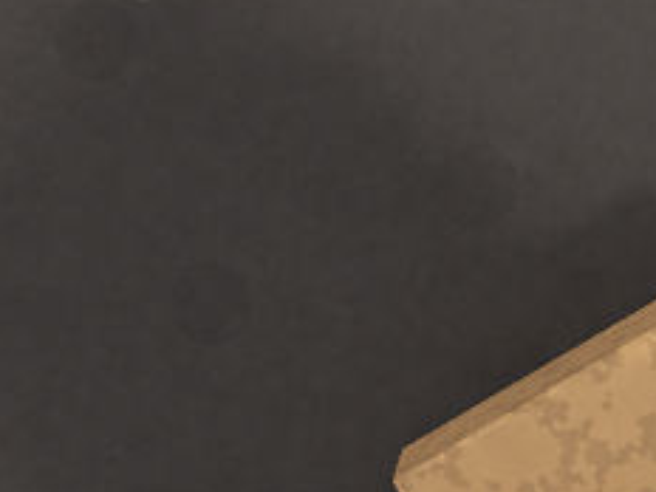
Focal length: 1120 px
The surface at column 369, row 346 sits 18.0 centimetres from the camera.
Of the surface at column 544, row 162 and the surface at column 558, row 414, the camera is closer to the surface at column 558, row 414.
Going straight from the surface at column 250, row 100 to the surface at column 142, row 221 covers 2.6 centimetres.
